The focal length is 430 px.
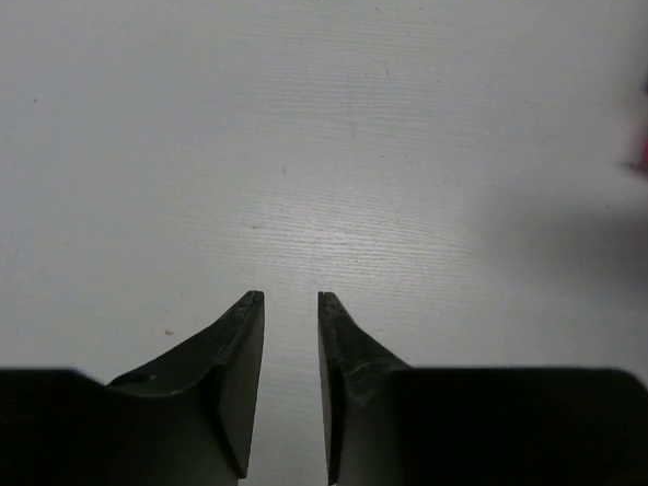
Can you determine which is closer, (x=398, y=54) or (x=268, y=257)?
(x=268, y=257)

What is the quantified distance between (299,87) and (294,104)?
1.6 centimetres

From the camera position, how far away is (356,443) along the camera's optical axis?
0.052 meters

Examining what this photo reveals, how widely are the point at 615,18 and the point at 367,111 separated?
0.233 meters

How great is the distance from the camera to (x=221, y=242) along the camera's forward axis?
0.328 meters

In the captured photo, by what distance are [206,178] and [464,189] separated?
20.5 centimetres

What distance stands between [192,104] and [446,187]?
216 millimetres

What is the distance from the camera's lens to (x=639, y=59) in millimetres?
374

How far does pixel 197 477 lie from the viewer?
0.220 ft

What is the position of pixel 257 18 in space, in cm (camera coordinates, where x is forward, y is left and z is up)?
(36.7, 5.7, 19.2)

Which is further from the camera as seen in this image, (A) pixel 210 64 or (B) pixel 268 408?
(A) pixel 210 64

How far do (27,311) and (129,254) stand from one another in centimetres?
8.7

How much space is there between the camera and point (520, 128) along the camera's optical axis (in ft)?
1.173

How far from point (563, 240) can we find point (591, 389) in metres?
0.350

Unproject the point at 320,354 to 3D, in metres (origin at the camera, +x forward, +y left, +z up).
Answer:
(0.112, 0.001, -0.029)

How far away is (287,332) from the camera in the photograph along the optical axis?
1.042 ft

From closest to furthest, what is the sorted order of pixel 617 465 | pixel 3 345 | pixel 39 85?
pixel 617 465, pixel 3 345, pixel 39 85

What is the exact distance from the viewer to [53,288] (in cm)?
31.6

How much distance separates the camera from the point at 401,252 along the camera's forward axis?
13.12 inches

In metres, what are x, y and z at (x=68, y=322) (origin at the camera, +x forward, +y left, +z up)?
(0.312, 0.192, -0.060)

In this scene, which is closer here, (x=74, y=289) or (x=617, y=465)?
(x=617, y=465)

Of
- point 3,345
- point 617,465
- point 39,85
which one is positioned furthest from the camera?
point 39,85

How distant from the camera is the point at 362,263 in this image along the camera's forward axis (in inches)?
13.00
